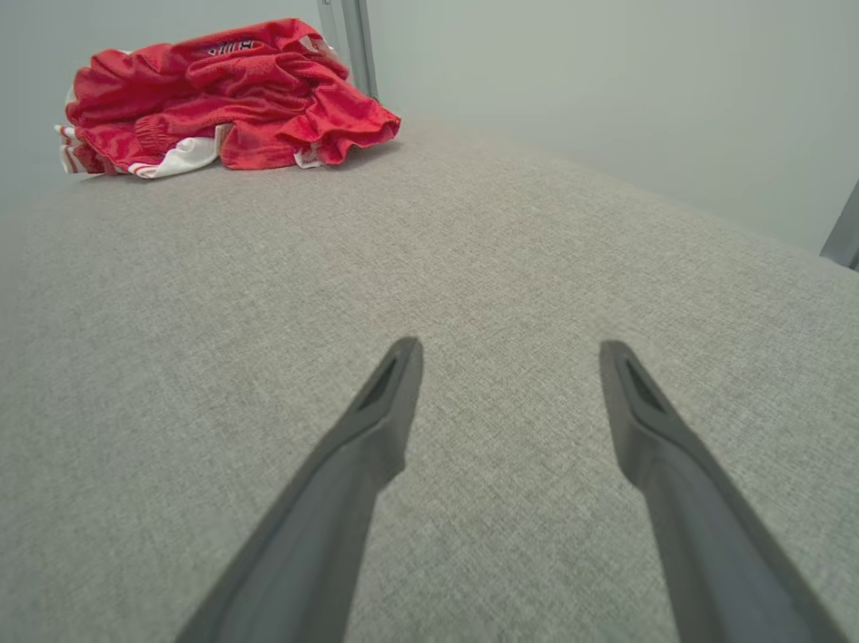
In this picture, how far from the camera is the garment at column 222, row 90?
I'd estimate 0.361 m.
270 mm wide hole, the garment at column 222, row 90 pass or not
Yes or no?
Yes.
